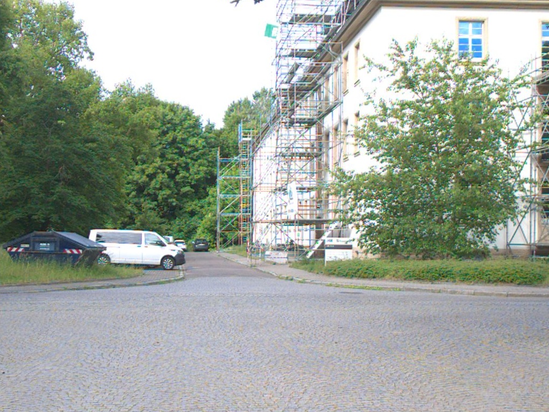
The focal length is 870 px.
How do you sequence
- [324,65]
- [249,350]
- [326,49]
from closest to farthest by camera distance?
[249,350] → [326,49] → [324,65]

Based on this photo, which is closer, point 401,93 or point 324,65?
point 401,93

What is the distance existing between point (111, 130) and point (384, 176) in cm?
4294

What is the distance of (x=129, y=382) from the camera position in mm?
9076

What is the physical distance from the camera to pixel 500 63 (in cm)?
4104

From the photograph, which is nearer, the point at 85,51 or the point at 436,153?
the point at 436,153

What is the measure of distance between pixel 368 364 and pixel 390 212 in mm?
24855

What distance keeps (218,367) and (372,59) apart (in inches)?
1323

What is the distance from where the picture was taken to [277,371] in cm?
1003

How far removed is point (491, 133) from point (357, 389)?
25978mm

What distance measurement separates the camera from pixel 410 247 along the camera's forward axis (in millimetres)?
34161

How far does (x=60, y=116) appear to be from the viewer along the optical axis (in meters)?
60.3

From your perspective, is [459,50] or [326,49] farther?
[326,49]

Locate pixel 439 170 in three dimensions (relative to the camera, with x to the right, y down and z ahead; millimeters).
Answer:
(6492, -1322, 34995)

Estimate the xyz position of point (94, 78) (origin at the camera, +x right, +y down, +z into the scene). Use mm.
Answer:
(-14937, -10124, 72001)

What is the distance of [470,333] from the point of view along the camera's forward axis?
14.7 meters

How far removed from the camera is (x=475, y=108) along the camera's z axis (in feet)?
114

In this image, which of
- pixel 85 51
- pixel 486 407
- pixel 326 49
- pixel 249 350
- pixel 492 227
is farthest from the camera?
pixel 85 51

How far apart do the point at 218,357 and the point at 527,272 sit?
20059 mm

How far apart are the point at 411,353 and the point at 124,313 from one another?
706 centimetres

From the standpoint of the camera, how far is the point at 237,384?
9000 mm

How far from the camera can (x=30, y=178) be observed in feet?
194

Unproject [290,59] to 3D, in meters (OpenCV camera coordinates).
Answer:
(1.01, -8.85, 55.86)
